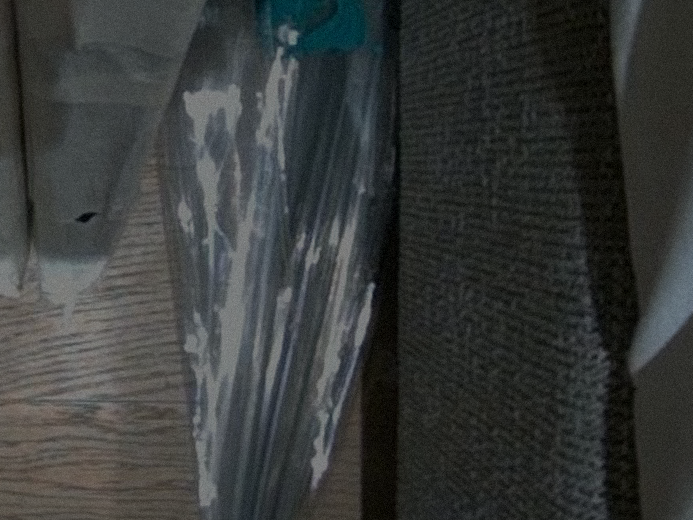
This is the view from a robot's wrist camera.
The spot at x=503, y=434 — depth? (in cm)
around 36.6cm
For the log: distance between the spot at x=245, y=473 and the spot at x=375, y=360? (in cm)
around 9.8cm
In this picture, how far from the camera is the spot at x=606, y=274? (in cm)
around 30.9cm
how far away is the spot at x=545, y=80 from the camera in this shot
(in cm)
around 33.2cm
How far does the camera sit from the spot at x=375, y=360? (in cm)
around 60.5cm
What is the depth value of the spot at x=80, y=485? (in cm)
around 58.5cm
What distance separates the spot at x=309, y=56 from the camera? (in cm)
around 51.2cm
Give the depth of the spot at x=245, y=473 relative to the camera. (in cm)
around 57.7cm
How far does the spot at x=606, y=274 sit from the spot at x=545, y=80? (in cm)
around 6.4cm
